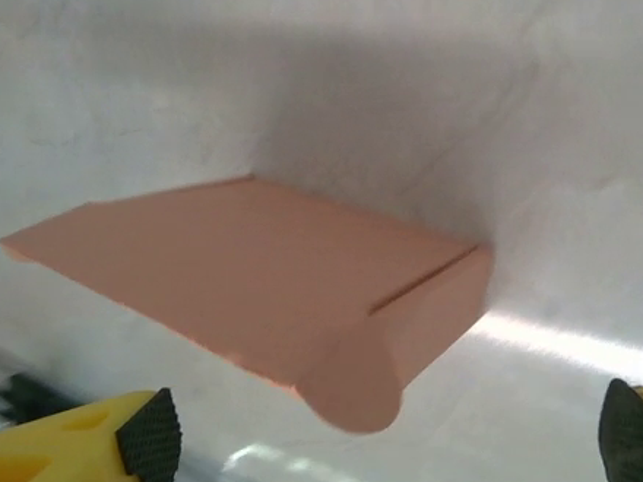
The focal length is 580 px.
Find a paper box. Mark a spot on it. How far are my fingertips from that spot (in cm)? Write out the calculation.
Where the fingertips would meet: pixel (389, 418), depth: about 9.3 cm
Paper box: pixel (330, 298), depth: about 19.3 cm
Forward = object depth - fingertip depth = 19.3 - 9.3 = 10.0 cm
Right of the fingertips: about -1.8 cm
Down from the fingertips: about -0.3 cm
Total distance = sqrt(forward^2 + right^2 + down^2) = sqrt(10.0^2 + (-1.8)^2 + (-0.3)^2) = 10.2 cm
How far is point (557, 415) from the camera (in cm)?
26.4
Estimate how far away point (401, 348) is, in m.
0.199
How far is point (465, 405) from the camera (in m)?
0.290
